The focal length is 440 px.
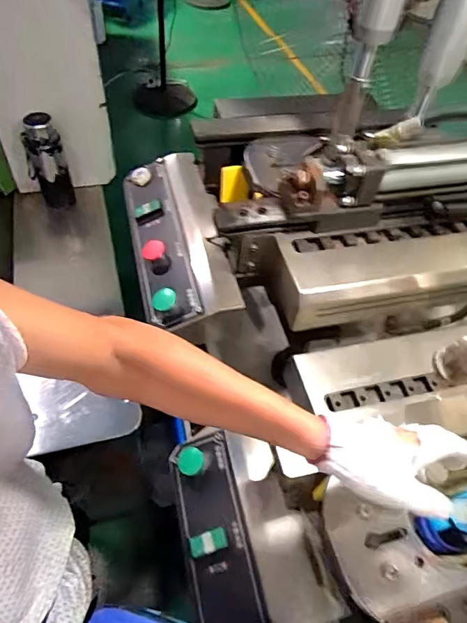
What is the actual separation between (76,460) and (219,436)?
0.715m

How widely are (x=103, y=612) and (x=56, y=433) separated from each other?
0.551 metres

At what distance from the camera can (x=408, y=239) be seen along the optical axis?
0.701 meters

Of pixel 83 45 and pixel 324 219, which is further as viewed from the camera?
pixel 83 45

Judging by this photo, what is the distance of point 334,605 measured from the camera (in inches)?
22.10

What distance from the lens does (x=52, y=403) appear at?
0.852 metres

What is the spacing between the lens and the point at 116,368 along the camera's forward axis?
16.35 inches

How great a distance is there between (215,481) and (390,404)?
278 mm

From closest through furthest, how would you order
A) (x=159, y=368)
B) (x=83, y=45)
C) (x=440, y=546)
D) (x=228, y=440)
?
(x=159, y=368) < (x=440, y=546) < (x=228, y=440) < (x=83, y=45)

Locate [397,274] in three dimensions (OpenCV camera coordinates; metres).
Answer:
(0.243, -0.054, 0.658)

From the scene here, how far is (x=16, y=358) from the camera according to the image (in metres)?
0.337

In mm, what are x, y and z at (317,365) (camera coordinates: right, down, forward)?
(127, 81, 671)

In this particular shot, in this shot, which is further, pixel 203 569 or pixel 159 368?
pixel 203 569

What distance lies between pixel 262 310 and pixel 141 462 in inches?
22.68

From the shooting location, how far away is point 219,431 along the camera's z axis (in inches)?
27.11

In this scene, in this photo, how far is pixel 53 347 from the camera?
0.375 m

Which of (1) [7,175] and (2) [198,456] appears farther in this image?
(1) [7,175]

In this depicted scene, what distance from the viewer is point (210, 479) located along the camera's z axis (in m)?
0.657

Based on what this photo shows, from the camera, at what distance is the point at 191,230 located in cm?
80.7

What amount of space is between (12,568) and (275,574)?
0.329 m

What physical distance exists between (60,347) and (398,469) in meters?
0.327

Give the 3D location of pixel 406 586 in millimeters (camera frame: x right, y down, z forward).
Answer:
(190, 302, 488)

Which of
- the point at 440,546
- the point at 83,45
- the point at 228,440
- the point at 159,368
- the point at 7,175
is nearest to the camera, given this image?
the point at 159,368
